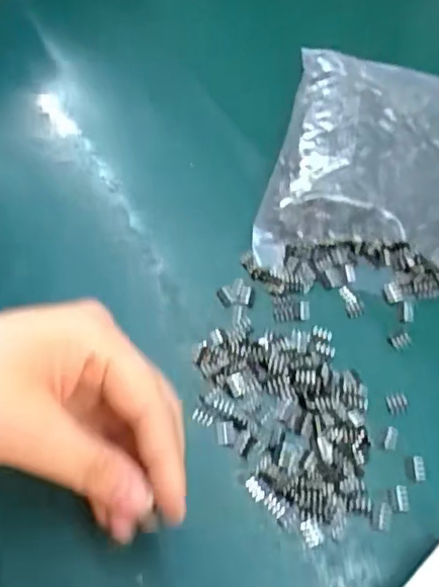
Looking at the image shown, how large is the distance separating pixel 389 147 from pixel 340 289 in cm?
8.3

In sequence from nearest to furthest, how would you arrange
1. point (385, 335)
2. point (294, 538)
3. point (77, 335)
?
1. point (77, 335)
2. point (294, 538)
3. point (385, 335)

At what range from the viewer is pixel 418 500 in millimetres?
253

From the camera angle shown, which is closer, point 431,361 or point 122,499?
point 122,499

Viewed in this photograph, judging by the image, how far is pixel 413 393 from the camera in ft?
0.926

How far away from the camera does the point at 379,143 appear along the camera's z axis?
0.331 meters

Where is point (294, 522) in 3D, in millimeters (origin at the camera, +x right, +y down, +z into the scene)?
(32, 97, 246)

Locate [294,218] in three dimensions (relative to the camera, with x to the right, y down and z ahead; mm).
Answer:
(40, -40, 327)

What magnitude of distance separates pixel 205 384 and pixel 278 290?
0.215 feet

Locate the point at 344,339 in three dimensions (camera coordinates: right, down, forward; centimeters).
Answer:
(6.2, 2.4, 29.9)

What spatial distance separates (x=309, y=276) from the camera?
318mm

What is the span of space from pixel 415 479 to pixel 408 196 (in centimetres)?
14.9

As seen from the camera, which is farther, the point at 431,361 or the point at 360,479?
the point at 431,361

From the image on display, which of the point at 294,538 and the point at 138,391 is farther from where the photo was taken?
the point at 294,538

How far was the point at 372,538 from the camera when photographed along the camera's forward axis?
0.797 feet

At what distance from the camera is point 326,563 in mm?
238

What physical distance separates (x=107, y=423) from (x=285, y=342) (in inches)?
4.03

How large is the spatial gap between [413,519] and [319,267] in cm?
13.4

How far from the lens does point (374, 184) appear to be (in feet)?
1.069

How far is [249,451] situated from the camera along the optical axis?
0.863 ft

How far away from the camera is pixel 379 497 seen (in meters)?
0.253

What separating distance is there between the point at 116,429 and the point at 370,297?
155 millimetres

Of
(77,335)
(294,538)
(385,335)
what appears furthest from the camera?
(385,335)
